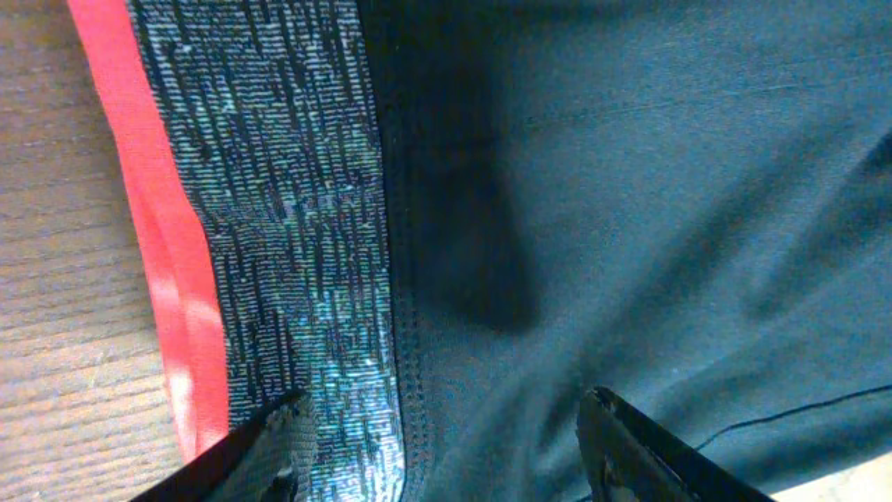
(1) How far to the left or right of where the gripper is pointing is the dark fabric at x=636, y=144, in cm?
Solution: Right: 4.9 centimetres
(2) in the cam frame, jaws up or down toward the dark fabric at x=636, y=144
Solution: Up
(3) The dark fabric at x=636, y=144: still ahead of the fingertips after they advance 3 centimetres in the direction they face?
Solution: Yes
